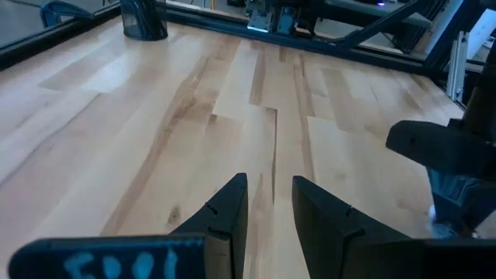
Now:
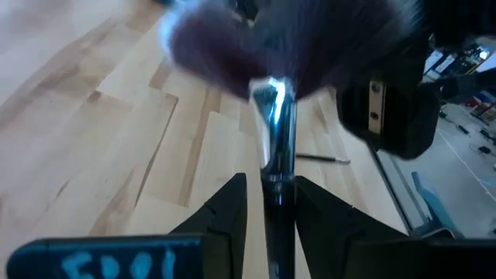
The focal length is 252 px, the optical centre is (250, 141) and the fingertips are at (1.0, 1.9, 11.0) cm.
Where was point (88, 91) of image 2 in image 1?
[207, 115]
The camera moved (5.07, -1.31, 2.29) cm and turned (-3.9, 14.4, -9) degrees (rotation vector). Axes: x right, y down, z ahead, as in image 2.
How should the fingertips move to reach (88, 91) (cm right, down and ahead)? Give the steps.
Match in image 1: (207, 115)
Lens distortion: small
Corrected for the turn = (207, 115) rotated by (3.9, -14.4, 9) degrees = (143, 82)
Disparity in x = 143 - 88 = 55 px
Pixels from centre = 143 - 250 = -107 px
Depth = (focal length * move right - pixels from centre * move ahead) / disparity = (252 * 5.07 - (-107) * 2.29) / 55 = (1277.64 - (-245.03)) / 55 = 1522.67 / 55 = 27.7 cm
Right of the camera: about -18.0 cm
Down from the camera: about -5.6 cm
Offset = (right, down, depth) - fingertips = (-18.0, -5.6, 27.7) - (1.0, 1.9, 11.0) = (-19.0, -7.5, 16.7) cm
Between the fingers? no
